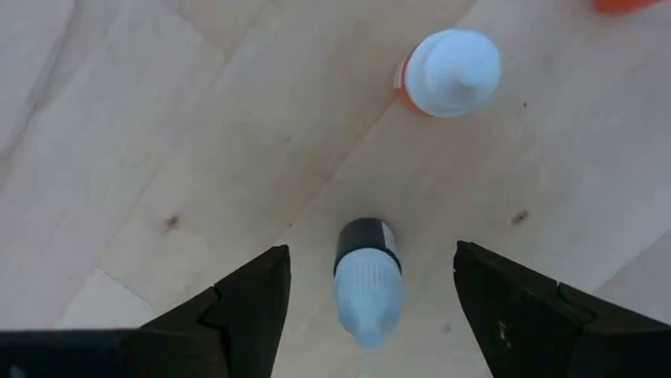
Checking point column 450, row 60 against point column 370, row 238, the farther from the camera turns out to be point column 370, row 238.
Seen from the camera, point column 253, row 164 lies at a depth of 116 mm.
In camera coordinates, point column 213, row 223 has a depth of 123 mm.
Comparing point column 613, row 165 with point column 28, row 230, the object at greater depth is point column 28, row 230.
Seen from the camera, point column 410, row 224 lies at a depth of 118 mm.
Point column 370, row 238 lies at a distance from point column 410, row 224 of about 25 mm.
